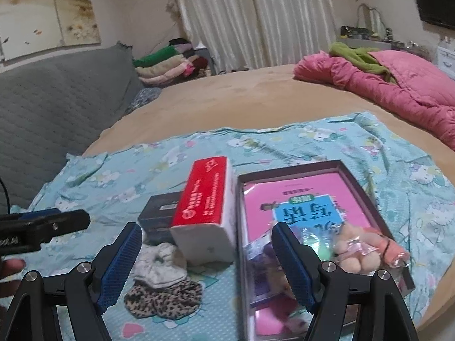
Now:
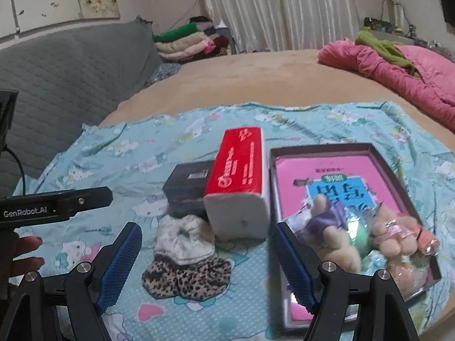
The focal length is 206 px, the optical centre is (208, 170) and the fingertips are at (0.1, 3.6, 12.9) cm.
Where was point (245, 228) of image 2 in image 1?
[213, 253]
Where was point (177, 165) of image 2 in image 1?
[152, 196]
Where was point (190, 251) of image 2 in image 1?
[163, 276]
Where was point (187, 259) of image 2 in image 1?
[161, 283]
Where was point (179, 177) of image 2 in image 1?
[153, 208]
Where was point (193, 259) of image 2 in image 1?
[167, 283]
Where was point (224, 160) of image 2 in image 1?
[190, 193]
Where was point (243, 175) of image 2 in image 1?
[205, 207]
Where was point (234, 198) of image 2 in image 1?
[197, 228]
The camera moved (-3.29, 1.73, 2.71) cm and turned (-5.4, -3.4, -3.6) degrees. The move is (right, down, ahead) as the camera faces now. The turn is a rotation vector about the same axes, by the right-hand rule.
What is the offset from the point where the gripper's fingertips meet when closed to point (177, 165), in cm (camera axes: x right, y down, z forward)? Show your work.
Same point in image 1: (152, 196)
Lens distortion: too large to triangulate
Estimated depth ≈ 35.9 cm
Right of the camera = (x - centre x) · depth / focal length = (177 - 208) · 35.9 / 206 = -5.4 cm
Down from the camera = (y - centre y) · depth / focal length = (165 - 170) · 35.9 / 206 = -0.9 cm
From the fingertips = (right, down, depth) - fingertips = (-5.4, -0.9, 35.9) - (0.1, 3.6, 12.9) = (-5.5, -4.5, 23.0) cm
Would closing now pinch that exact spot? no
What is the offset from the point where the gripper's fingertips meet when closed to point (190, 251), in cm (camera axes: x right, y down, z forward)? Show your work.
Same point in image 1: (163, 276)
Lens distortion: too large to triangulate
Estimated depth ≈ 24.4 cm
Right of the camera ≈ -2.3 cm
Down from the camera ≈ 10.3 cm
From the fingertips = (right, down, depth) - fingertips = (-2.3, 10.3, 24.4) - (0.1, 3.6, 12.9) = (-2.4, 6.7, 11.5) cm
Would closing now pinch that exact spot? no
